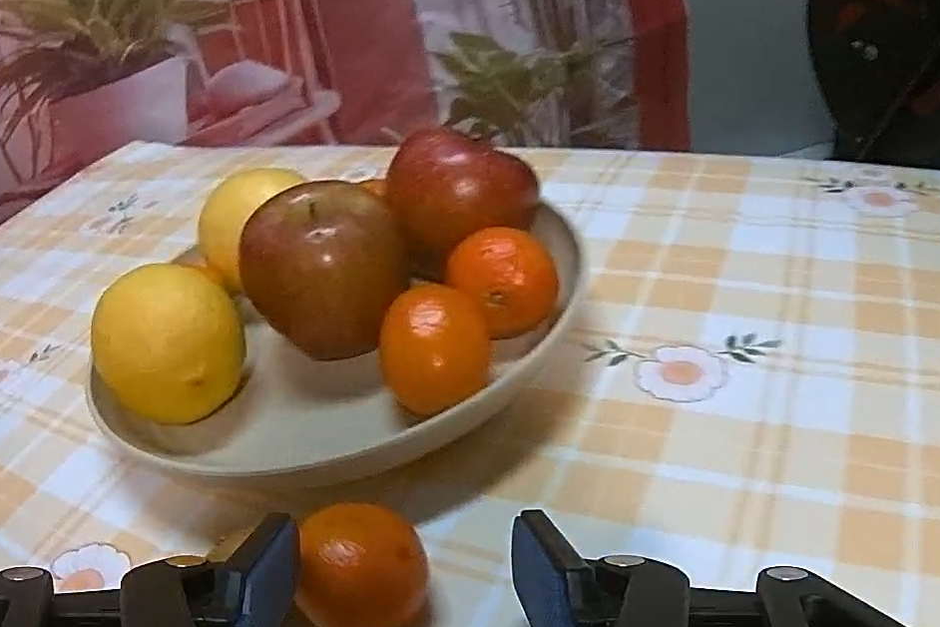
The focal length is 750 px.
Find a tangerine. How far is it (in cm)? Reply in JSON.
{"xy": [431, 336], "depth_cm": 23.1}
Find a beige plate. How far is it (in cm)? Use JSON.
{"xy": [303, 422], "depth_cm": 25.6}
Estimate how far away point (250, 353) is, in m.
0.298
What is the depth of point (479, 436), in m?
0.237
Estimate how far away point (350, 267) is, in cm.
24.6
